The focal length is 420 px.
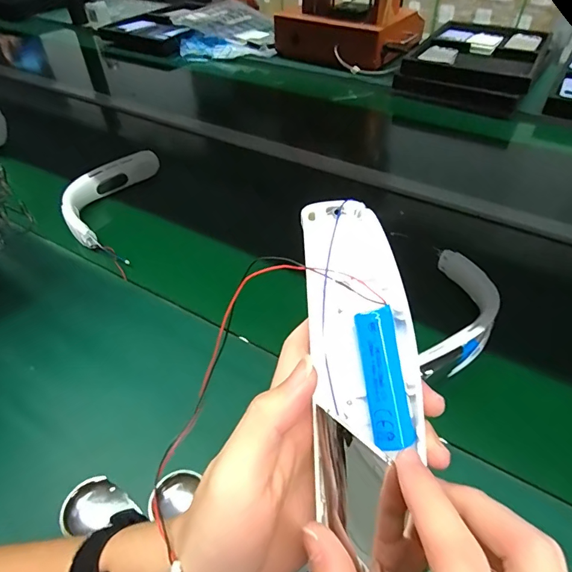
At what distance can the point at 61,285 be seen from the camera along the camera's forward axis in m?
0.551

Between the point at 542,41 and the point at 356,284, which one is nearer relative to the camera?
the point at 356,284

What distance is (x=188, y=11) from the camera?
4.935 feet

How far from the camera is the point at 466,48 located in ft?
3.683

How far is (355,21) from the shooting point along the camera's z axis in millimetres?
1156

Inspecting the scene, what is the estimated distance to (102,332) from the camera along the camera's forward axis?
513 mm

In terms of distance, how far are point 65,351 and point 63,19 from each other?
1849 millimetres

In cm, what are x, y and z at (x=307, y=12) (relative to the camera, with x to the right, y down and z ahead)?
(6.5, -80.3, 121.9)

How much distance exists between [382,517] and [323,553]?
4.0 centimetres

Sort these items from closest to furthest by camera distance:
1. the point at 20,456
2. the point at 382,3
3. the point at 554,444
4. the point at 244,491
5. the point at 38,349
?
1. the point at 244,491
2. the point at 20,456
3. the point at 38,349
4. the point at 554,444
5. the point at 382,3

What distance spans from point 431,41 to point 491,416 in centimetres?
100.1

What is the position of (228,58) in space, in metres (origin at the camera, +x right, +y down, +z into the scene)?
(-0.175, -0.694, 1.269)

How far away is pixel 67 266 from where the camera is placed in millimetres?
562

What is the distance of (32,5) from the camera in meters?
1.718

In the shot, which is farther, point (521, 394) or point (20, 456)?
point (521, 394)

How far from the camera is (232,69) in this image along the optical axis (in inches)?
51.80

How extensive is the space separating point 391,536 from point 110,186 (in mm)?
717

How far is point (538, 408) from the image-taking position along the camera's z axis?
70.9 cm

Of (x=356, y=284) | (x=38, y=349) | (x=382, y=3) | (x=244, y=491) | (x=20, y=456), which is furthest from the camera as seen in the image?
(x=382, y=3)

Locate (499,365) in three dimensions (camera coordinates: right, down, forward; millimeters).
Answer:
(392, 145, 758)

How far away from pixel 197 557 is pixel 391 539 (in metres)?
0.091

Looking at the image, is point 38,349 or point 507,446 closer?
point 38,349

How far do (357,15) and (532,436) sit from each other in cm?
113.1
